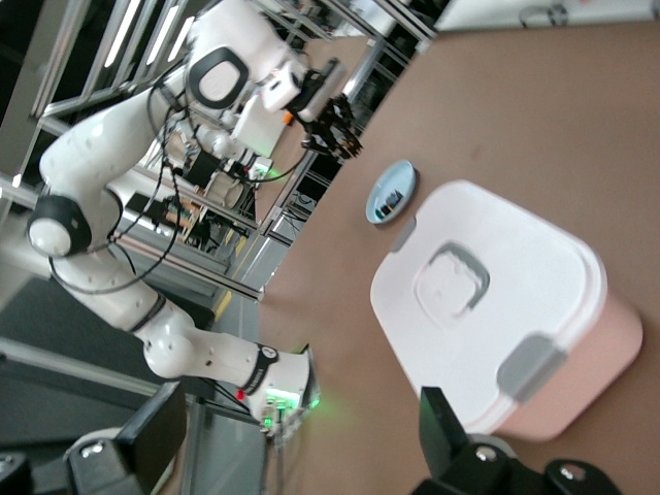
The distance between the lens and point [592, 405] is 44.4 cm.
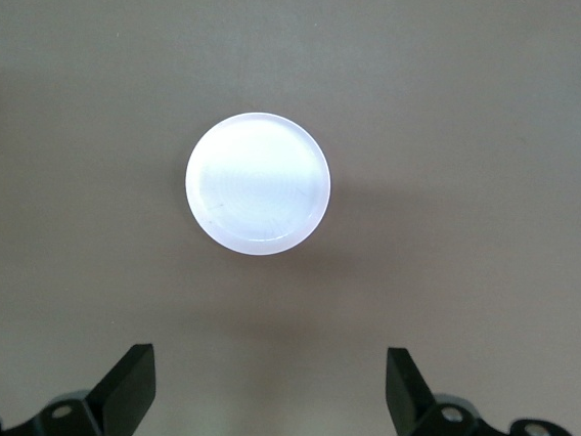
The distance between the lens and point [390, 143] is 51.4 cm.
